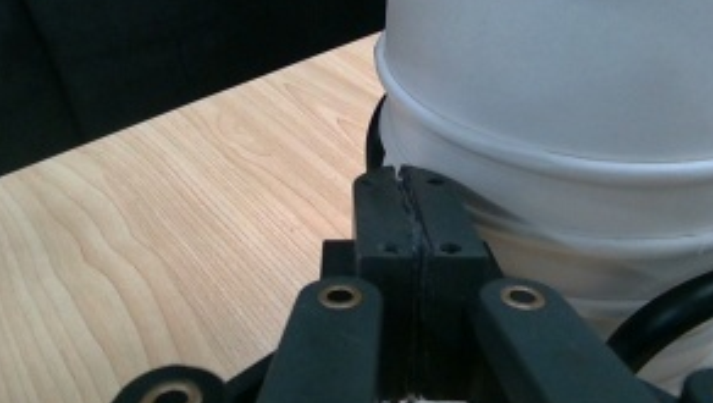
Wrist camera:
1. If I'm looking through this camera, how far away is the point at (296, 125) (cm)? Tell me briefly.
I'd say 37.7 cm.
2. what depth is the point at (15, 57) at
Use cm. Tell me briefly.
It's about 95.0 cm away.
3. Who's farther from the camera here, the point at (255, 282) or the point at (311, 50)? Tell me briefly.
The point at (311, 50) is the farther one.
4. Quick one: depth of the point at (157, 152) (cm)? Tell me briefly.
The depth is 36.3 cm.
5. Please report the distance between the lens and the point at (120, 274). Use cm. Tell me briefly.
About 27.6 cm.
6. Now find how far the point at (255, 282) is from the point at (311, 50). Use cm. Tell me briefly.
Looks like 108.2 cm.
